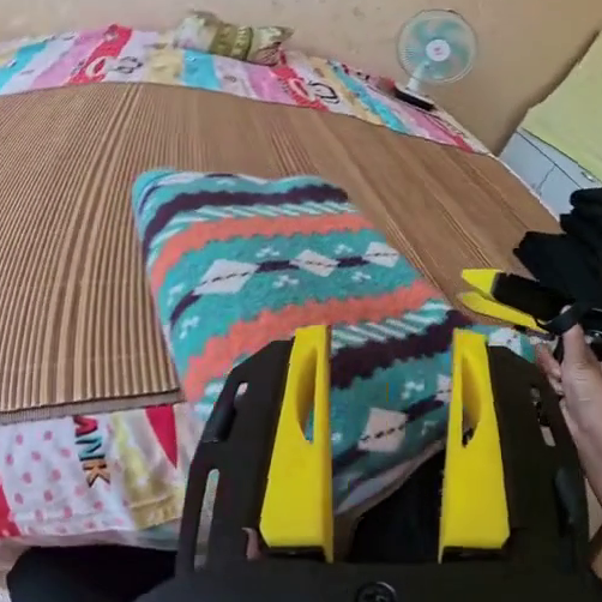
Estimate how far from the lens point (384, 83) is. (Unit: m) Digits only.
2.039
Does the gap between the lens and point (104, 356) exceed 0.2m?
yes
What distance is point (351, 124) from the camera at (m)? Digits only.
1.275
Determine the distance from point (100, 194) to point (405, 170). (Unit: m) Digits only.
0.921
Hey, which is nearer the camera, point (350, 71) or point (100, 194)?
point (100, 194)
Estimate the camera's range to point (492, 200). (Unit: m) Digits only.
1.168
i need the depth for point (405, 170)
(Unit: m) Digits only.
1.095
